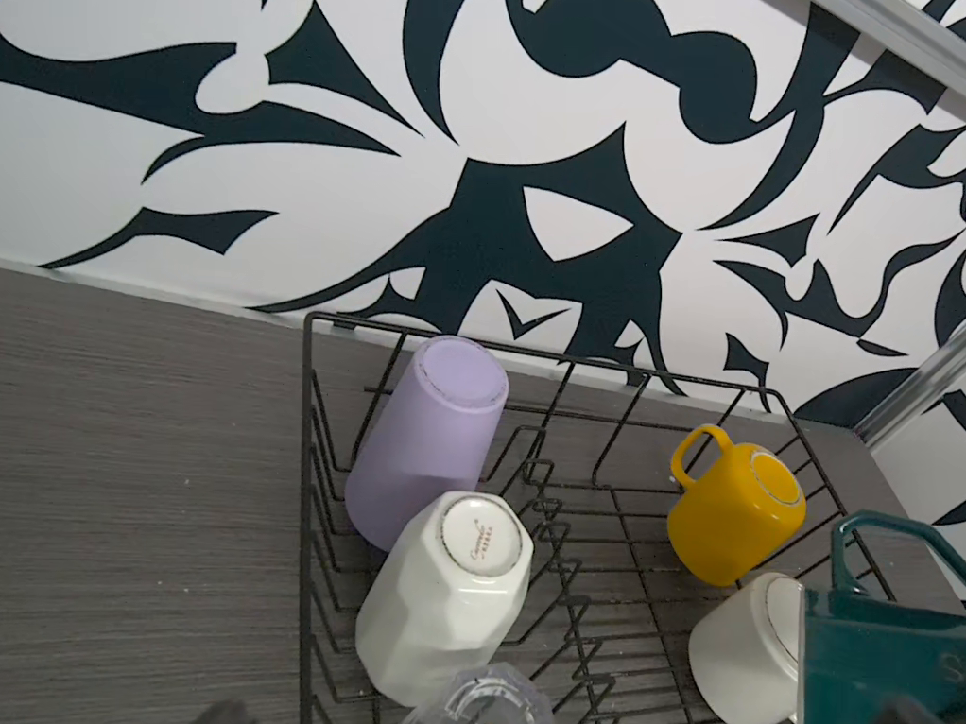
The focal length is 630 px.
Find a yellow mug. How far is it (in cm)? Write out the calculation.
Position in the image: (737, 514)
Endpoints: (671, 542), (776, 456)
Span in pixels = √((776 - 671)² + (542 - 456)²) = 136 px
True span ≈ 11.4 cm
Depth = focal length · true span / span in pixels = 630 · 11.4 / 136 = 52.8 cm
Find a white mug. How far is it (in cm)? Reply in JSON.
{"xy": [744, 641], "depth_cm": 45.0}
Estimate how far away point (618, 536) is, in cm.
58.0
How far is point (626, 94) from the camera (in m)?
0.526
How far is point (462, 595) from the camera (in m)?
0.308
